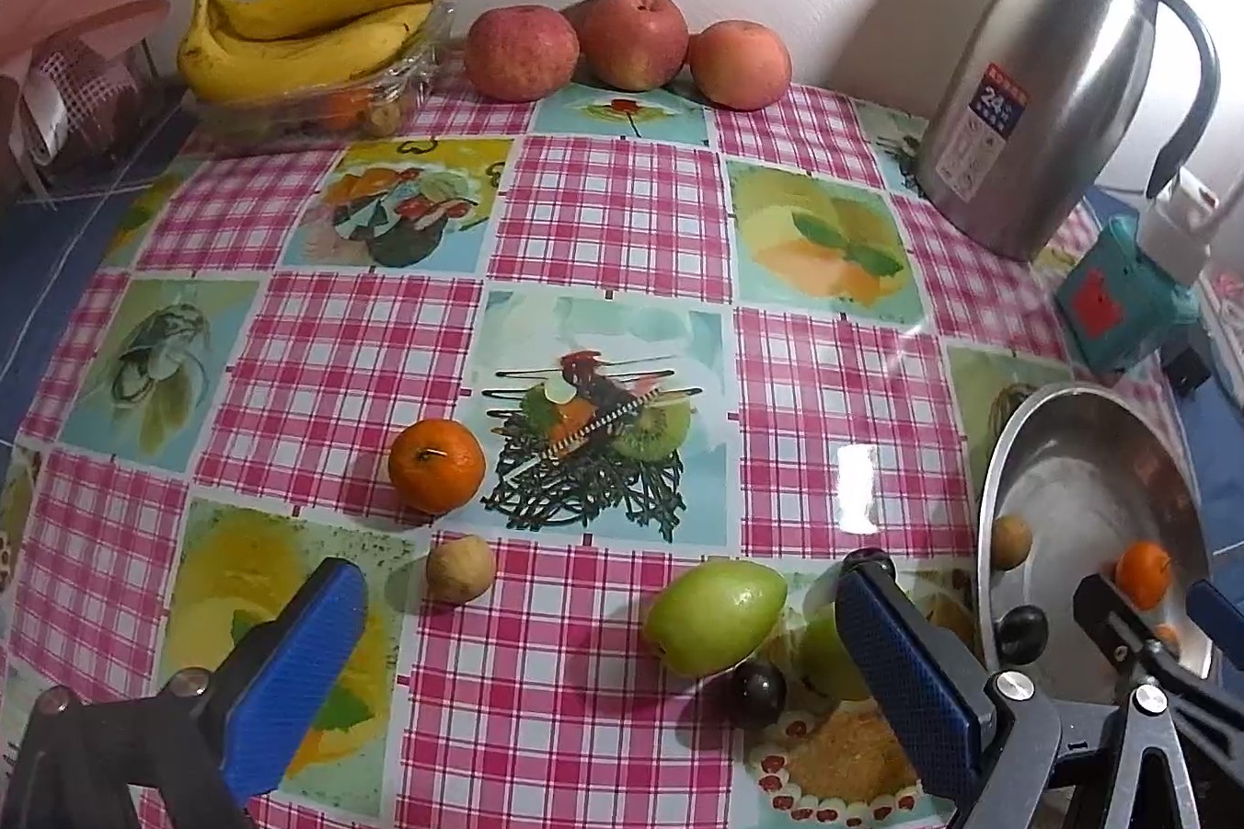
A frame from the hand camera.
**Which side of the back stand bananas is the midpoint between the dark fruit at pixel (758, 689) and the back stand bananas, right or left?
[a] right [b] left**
[a] right

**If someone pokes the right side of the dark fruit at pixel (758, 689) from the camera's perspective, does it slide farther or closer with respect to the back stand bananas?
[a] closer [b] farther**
[a] closer

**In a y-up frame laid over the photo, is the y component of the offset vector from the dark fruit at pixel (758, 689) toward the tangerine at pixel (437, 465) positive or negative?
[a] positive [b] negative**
[a] positive

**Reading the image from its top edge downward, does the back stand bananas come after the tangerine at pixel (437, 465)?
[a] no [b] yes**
[a] no

